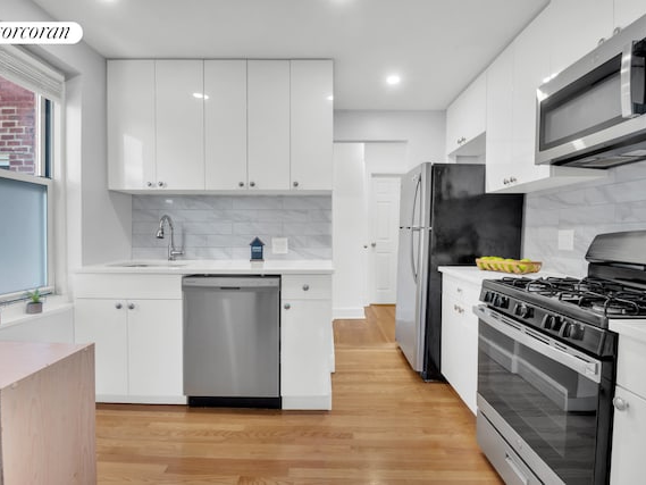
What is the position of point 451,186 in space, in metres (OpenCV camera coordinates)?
(0.95, -0.41, 2.76)

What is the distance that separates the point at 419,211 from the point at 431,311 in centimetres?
78

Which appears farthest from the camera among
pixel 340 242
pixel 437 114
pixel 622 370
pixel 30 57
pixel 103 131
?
pixel 340 242

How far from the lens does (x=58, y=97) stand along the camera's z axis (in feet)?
8.07

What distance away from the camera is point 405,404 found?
250 centimetres

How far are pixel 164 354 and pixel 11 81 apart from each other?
6.07 ft

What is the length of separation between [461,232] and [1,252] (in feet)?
9.67

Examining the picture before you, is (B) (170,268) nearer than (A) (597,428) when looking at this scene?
No

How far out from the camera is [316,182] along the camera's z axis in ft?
9.20

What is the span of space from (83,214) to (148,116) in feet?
2.79

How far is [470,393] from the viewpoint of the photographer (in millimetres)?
2259

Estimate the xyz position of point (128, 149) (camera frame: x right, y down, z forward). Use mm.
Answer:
(-1460, -701, 2793)

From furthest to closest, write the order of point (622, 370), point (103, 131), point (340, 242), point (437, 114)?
point (340, 242)
point (437, 114)
point (103, 131)
point (622, 370)

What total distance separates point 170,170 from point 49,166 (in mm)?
751

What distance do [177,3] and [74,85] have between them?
39.4 inches

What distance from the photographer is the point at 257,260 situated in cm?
299

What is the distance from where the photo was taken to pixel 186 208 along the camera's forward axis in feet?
10.1

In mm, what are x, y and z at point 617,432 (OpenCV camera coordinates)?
(867, 559, 1096)

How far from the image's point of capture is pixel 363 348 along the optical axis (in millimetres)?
3673

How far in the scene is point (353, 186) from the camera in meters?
4.70

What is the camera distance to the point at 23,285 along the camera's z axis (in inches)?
89.6

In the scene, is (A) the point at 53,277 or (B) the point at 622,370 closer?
(B) the point at 622,370

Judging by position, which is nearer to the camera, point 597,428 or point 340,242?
point 597,428
